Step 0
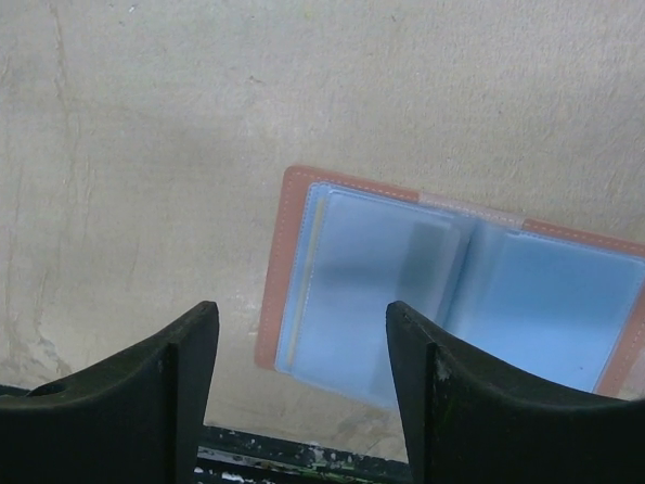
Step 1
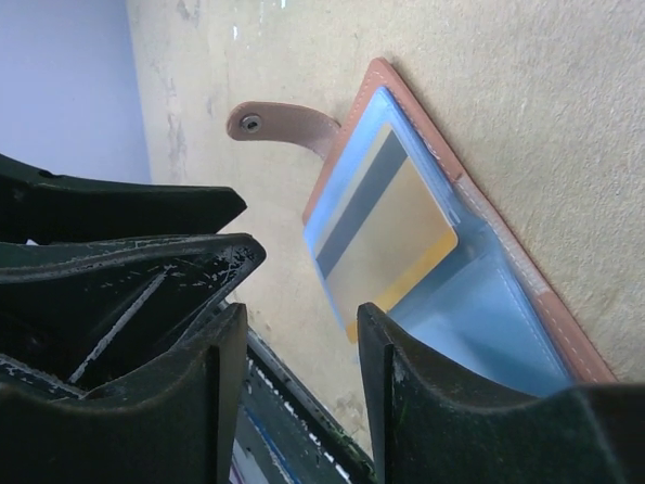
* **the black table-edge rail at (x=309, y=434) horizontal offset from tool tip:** Right by 4 mm.
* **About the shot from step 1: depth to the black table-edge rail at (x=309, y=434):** 290 mm.
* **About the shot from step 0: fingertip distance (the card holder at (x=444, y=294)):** 69 mm.
